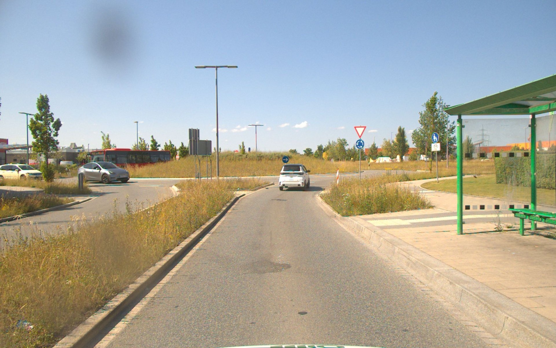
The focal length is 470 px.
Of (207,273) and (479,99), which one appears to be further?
(479,99)

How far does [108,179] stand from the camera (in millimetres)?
35568

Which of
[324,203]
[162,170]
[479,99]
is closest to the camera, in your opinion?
[479,99]

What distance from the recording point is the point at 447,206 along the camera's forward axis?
1477 cm

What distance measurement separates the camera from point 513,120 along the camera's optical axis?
939 centimetres

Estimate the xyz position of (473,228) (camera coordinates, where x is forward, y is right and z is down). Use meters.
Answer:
(8.85, 3.62, 1.02)

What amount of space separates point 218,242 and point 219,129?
19.3 meters

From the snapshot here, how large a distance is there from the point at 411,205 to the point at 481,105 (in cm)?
692

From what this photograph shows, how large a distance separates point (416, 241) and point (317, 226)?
422 cm

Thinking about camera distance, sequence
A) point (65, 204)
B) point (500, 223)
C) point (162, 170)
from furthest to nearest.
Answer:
point (162, 170) > point (65, 204) > point (500, 223)

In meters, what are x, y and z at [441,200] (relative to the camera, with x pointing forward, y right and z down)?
(17.02, 5.79, 1.00)

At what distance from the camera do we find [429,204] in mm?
14967

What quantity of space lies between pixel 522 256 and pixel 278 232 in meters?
5.83

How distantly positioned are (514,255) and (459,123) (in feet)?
10.2

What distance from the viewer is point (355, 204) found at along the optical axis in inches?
581

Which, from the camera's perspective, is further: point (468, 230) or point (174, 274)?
point (468, 230)

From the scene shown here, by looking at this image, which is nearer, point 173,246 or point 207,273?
point 207,273

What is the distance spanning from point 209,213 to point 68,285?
9.06m

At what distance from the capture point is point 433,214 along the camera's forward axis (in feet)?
42.0

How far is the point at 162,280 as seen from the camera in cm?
657

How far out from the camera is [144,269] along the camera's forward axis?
6.54 metres

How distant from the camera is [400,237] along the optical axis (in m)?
9.34

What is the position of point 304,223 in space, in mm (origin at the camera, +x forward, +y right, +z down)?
(13218, 618, 1413)
